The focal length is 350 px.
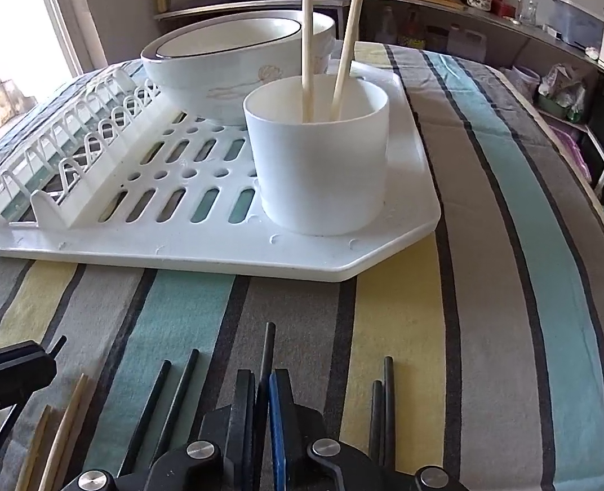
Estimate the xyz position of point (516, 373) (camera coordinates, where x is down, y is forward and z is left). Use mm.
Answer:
(54, 132, -102)

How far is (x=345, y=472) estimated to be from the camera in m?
0.064

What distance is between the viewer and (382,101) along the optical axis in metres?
0.149

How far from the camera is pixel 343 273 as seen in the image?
0.482 ft

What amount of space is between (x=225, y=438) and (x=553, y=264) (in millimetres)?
206

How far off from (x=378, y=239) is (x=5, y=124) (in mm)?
3975

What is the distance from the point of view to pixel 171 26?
1126mm

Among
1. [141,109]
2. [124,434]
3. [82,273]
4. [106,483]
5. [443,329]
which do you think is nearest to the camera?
[106,483]

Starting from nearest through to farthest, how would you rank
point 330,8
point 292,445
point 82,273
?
point 292,445, point 82,273, point 330,8

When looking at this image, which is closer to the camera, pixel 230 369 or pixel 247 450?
pixel 247 450

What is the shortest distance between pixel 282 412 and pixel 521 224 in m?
0.195

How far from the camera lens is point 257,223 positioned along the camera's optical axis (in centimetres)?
18.0

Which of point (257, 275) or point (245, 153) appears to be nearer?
point (257, 275)

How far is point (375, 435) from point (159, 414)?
3.48 inches

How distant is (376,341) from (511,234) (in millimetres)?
120

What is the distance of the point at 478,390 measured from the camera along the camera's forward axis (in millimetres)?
128

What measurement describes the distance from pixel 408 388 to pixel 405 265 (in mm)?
65

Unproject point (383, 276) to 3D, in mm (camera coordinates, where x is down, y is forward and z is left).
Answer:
(15, 169, -41)

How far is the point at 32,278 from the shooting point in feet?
0.569

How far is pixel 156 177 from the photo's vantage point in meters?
0.227

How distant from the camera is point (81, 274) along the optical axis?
17.4 cm

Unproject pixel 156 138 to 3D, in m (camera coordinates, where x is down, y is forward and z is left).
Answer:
(-0.093, 0.264, 0.118)

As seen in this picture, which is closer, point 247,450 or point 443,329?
point 247,450
